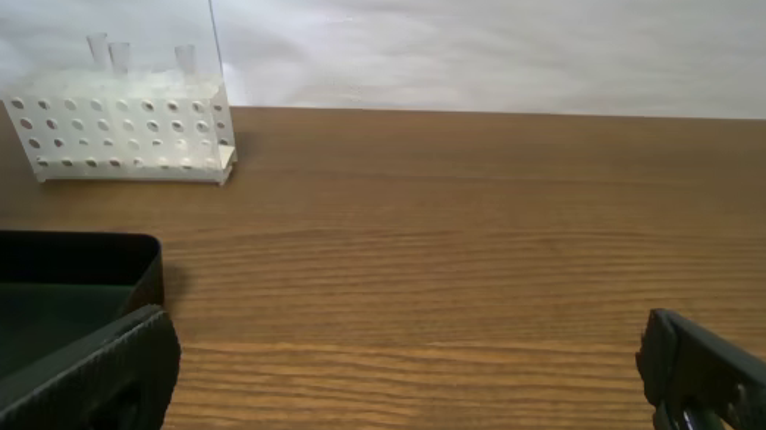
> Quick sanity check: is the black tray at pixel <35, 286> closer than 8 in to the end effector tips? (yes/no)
No.
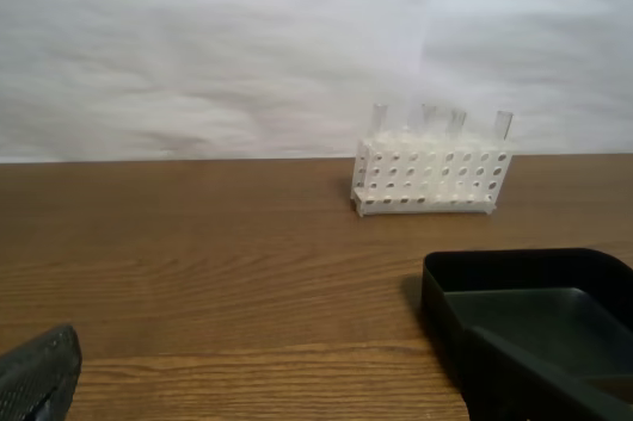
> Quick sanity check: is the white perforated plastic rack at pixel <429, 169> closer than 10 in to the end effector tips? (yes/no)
No.
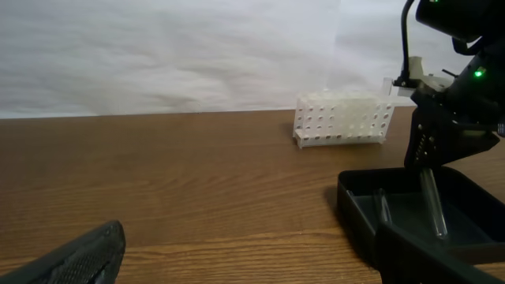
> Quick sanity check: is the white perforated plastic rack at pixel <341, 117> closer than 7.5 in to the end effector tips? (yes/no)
No.
